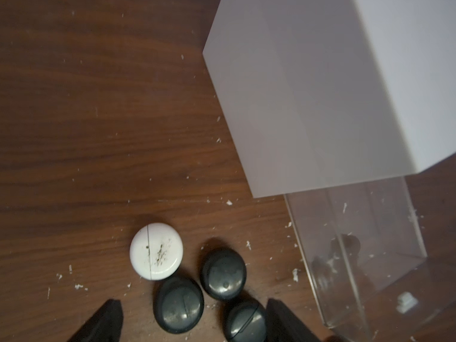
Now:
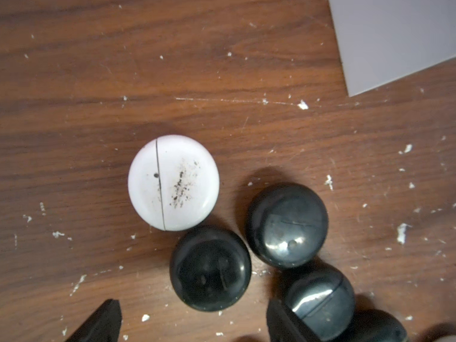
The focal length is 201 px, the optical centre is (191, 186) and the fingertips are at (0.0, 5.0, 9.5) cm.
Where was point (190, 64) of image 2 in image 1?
[166, 182]
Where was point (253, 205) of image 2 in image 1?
[203, 261]
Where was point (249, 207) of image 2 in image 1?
[201, 263]
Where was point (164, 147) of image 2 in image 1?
[152, 230]
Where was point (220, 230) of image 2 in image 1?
[184, 278]
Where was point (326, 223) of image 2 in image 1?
[245, 271]
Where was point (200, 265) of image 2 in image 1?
[172, 302]
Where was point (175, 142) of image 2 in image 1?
[158, 227]
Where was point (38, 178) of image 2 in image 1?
[70, 249]
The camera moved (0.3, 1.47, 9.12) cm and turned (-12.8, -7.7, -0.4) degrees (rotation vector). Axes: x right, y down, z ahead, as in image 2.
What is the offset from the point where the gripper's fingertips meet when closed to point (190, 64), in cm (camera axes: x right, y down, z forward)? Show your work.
Same point in image 1: (166, 182)
Lens distortion: small, but non-square pixels can throw off triangulation
Depth ≈ 11.5 cm
Right of the camera ≈ 0.0 cm
Down from the camera ≈ -6.6 cm
From the fingertips = (right, down, depth) − fingertips = (0.0, -6.6, 11.5) − (0.0, 5.0, 9.5) = (0.0, -11.6, 2.0) cm
Is that point where the fingertips would close? no
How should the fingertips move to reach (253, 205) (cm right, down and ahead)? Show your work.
Same point in image 1: (203, 261)
Lens distortion: small
Corrected for the turn = (203, 261) rotated by (12.8, 7.7, 0.4) degrees = (229, 214)
Disparity in x = 229 − 253 = -24 px
Pixels from centre = 229 − 191 = 38 px
Depth = (focal length × move right − pixels from centre × move ahead) ÷ disparity = (201 × 0.3 − 38 × 9.12) ÷ (-24) = (60.3 − 346.56) ÷ (-24) = -286.26 ÷ (-24) = 11.9 cm
Right of the camera = (x − centre x) × depth ÷ focal length = (253 − 191) × 11.9 ÷ 201 = 3.7 cm
Down from the camera = (y − centre y) × depth ÷ focal length = (205 − 186) × 11.9 ÷ 201 = 1.1 cm
From the fingertips = (right, down, depth) − fingertips = (3.7, 1.1, 11.9) − (0.0, 5.0, 9.5) = (3.7, -3.9, 2.4) cm
Is that point where the fingertips would close? no
